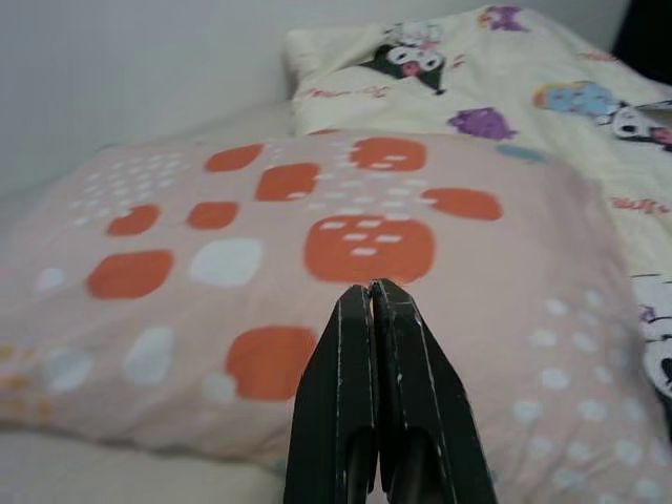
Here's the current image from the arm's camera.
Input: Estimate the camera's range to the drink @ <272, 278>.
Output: Not in view.
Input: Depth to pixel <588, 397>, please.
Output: 9.8in.
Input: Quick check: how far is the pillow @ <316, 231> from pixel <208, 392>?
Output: 5.4in.
